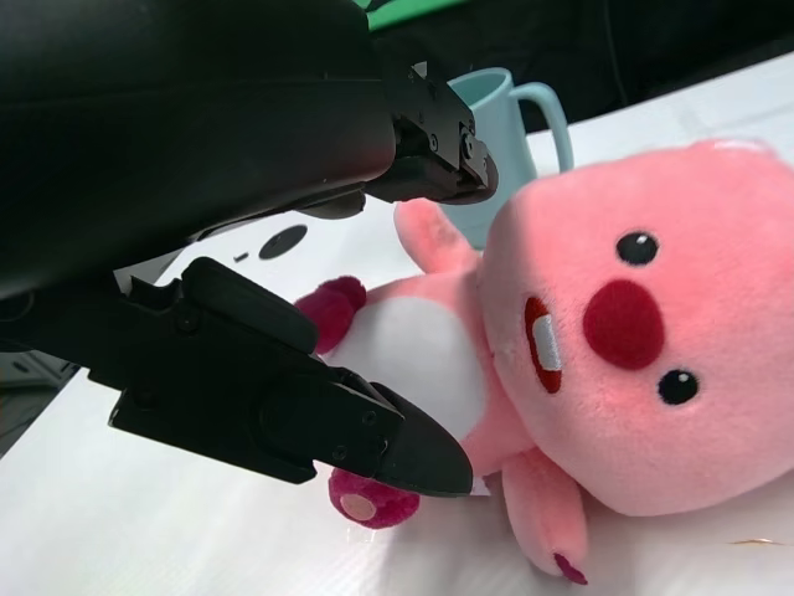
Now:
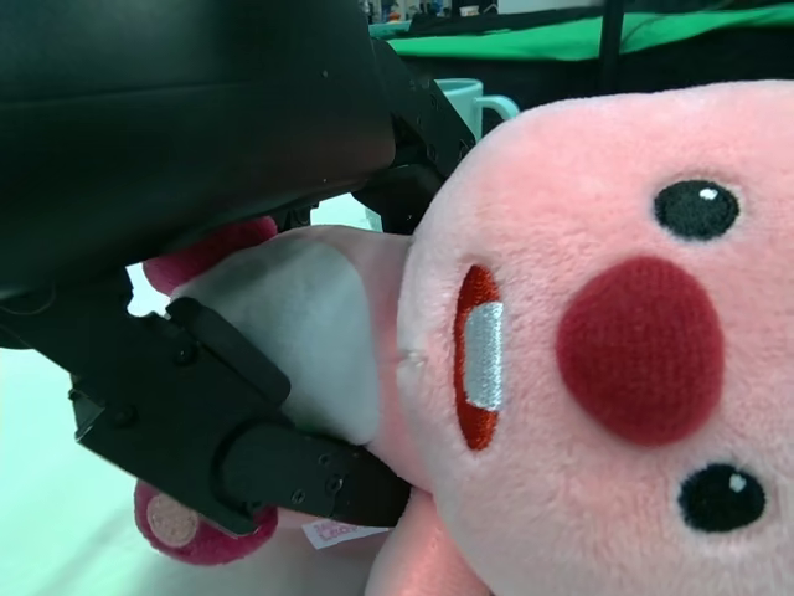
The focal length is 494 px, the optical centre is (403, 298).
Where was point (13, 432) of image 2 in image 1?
[258, 482]
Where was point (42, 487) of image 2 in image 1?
[302, 517]
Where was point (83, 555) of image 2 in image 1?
[357, 558]
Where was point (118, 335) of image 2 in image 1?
on the gripper
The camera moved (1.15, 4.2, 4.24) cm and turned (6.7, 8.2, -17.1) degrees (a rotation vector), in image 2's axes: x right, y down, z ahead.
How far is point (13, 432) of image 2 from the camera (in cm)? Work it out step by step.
Match in image 1: (258, 482)
Lens distortion: small
With the camera's turn undone = (258, 482) rotated by (-6.7, -8.2, 17.1) degrees = (105, 496)
Shift in x = 105 - 13 = 92 px
Pixels from centre = 105 - 403 = -298 px
Depth = (focal length * move right - pixels from centre * move ahead) / shift = (494 * 1.15 - (-298) * 4.24) / 92 = (568.1 - (-1263.52)) / 92 = 1831.62 / 92 = 19.9 cm
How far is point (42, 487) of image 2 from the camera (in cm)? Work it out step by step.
Match in image 1: (302, 517)
Lens distortion: small
With the camera's turn undone = (302, 517) rotated by (-6.7, -8.2, 17.1) degrees = (141, 547)
Shift in x = 141 - 42 = 99 px
Pixels from centre = 141 - 403 = -262 px
Depth = (focal length * move right - pixels from centre * move ahead) / shift = (494 * 1.15 - (-262) * 4.24) / 99 = (568.1 - (-1110.88)) / 99 = 1678.98 / 99 = 17.0 cm
